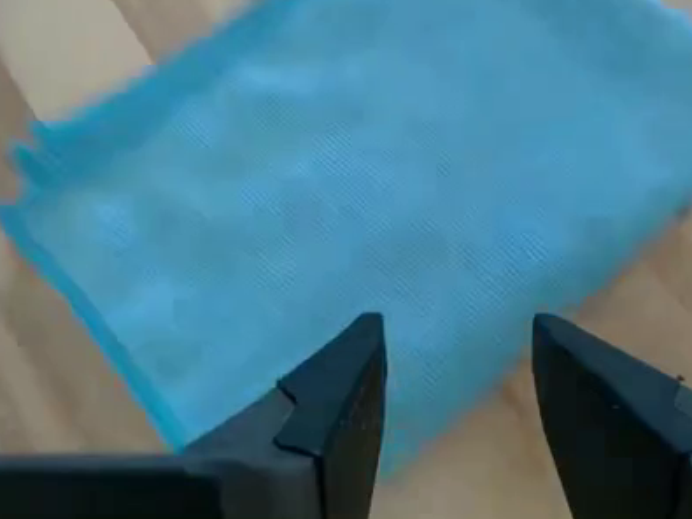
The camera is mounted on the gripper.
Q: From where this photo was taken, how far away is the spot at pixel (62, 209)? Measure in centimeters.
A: 20.2 centimeters.
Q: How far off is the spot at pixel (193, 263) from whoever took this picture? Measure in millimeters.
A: 185 millimeters.
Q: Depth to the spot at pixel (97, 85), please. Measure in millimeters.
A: 228 millimeters.
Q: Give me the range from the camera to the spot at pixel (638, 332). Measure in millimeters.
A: 158 millimeters.
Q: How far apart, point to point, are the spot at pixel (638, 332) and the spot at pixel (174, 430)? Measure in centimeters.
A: 14.0 centimeters.
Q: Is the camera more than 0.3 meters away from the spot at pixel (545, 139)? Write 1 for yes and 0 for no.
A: 0
